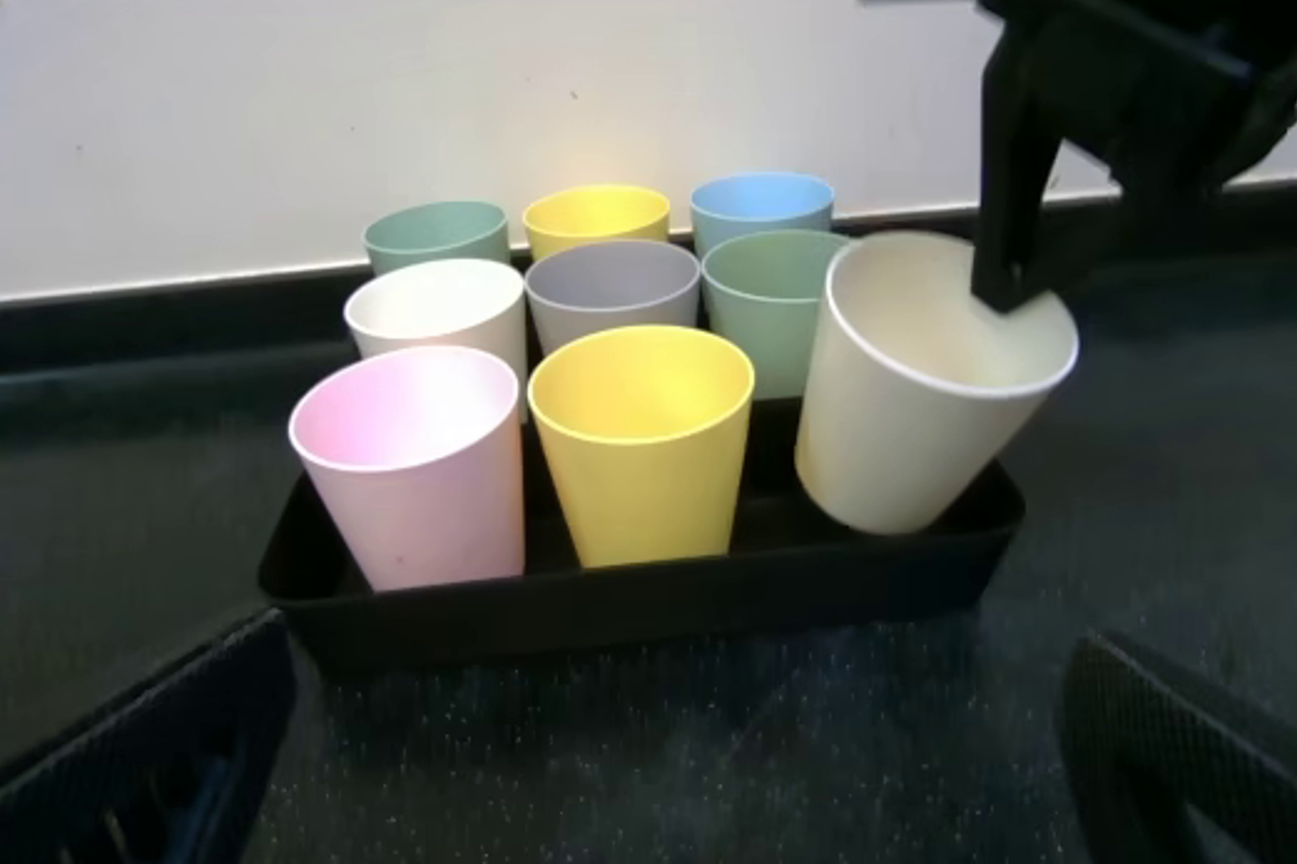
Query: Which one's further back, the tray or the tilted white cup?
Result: The tray
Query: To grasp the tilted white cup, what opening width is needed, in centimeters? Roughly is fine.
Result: 7 cm
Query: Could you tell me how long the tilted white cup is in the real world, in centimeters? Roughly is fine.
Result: 10 cm
